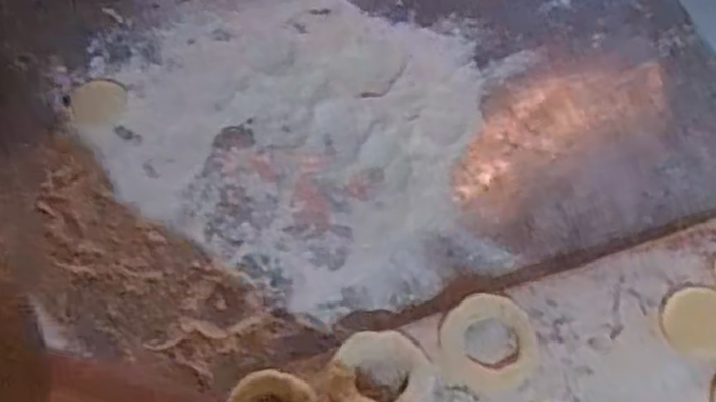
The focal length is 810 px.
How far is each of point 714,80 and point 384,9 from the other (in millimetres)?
280

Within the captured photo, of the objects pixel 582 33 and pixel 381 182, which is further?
pixel 582 33

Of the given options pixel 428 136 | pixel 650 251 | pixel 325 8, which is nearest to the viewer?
pixel 650 251

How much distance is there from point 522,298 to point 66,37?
469mm

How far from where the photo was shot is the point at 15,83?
2.321ft

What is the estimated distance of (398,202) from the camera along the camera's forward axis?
607 mm

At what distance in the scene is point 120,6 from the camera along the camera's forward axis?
0.75 metres

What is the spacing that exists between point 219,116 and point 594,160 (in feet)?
0.99

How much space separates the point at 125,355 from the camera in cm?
56.6

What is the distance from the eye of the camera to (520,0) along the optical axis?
712 mm

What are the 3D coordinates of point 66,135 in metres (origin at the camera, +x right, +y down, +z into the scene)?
(-0.245, -0.055, 0.682)

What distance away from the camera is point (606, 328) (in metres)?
0.54

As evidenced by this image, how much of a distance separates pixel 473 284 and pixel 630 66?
24.2cm

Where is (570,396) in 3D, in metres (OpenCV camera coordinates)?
(0.135, 0.124, 0.512)

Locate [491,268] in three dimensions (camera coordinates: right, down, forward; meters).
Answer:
(0.096, 0.048, 0.581)

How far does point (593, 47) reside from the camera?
0.68 meters

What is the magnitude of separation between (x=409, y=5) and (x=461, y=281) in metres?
0.27

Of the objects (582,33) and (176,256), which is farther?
(582,33)

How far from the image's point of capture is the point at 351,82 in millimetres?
659

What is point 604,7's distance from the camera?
0.70 meters

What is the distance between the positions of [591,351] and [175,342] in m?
0.28

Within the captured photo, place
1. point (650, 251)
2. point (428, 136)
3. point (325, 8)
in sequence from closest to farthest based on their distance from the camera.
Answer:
point (650, 251) < point (428, 136) < point (325, 8)

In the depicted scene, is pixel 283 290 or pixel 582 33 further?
pixel 582 33
